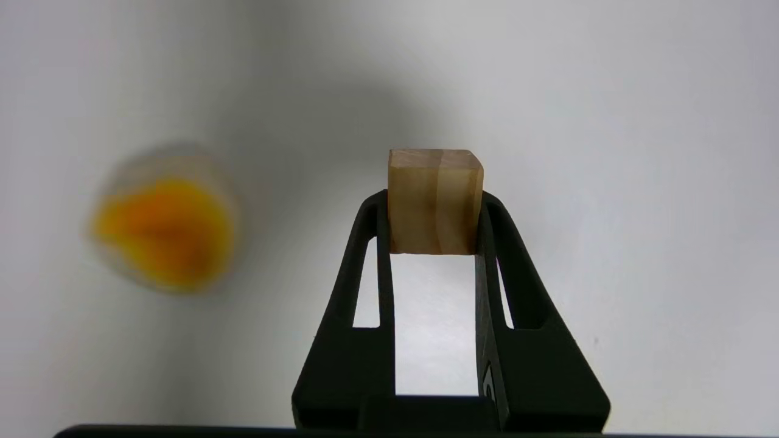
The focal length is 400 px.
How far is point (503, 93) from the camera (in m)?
0.208
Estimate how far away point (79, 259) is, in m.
0.197
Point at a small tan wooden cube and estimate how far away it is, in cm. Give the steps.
Location: (428, 222)
Edges: (387, 201), (480, 202)
Size in pixels = sqrt((480 - 387)^2 + (202 - 201)^2) = 93 px
Actual size: about 2.9 cm
Depth = focal length * actual size / size in pixels = 400 * 2.9 / 93 = 12.5 cm
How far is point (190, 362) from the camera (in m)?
0.210
